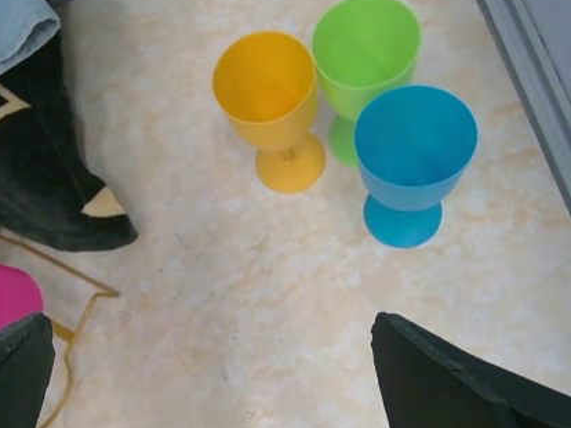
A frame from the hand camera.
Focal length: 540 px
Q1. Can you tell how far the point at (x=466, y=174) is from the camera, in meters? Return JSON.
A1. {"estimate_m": 0.56}

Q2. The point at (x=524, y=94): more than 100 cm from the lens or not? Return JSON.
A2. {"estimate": false}

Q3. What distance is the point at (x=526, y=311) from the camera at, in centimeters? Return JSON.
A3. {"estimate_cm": 51}

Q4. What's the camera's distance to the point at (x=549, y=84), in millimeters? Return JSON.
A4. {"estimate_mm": 576}

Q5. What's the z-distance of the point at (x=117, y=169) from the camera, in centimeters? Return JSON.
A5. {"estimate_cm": 62}

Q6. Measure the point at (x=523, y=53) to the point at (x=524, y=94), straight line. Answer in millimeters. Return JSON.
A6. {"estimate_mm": 47}

